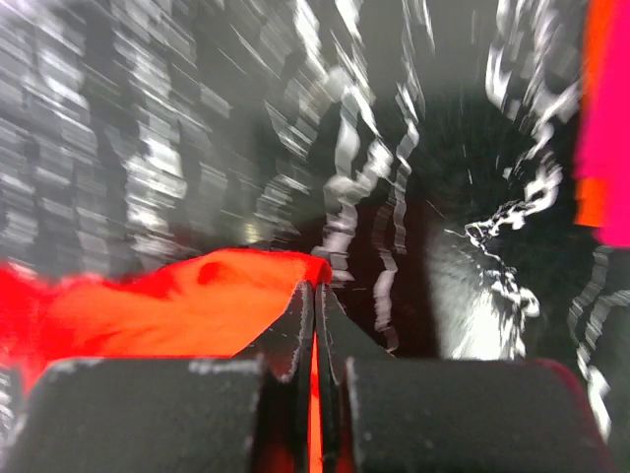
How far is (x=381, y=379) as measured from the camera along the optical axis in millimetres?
33

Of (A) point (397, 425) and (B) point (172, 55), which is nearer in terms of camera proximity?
(A) point (397, 425)

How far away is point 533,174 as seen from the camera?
240mm

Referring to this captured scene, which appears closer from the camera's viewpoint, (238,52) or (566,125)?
(566,125)

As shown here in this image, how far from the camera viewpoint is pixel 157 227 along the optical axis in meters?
0.402

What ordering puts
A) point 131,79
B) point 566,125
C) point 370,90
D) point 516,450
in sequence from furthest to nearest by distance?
1. point 131,79
2. point 370,90
3. point 566,125
4. point 516,450

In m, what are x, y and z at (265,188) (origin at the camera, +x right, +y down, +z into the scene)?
(-0.046, -0.045, 0.333)

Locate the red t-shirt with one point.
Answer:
(177, 302)

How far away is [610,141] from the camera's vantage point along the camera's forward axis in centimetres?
19.1

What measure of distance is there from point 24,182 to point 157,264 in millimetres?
257

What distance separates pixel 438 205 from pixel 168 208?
264mm

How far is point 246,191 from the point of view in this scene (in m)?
0.342

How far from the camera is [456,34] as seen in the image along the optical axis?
247 mm

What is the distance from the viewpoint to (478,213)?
0.259 meters

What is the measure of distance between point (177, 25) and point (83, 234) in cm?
27.1

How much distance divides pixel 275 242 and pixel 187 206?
0.105m

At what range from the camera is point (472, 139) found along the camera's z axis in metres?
0.253

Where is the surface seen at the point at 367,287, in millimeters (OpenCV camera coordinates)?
(38, 37, 304)
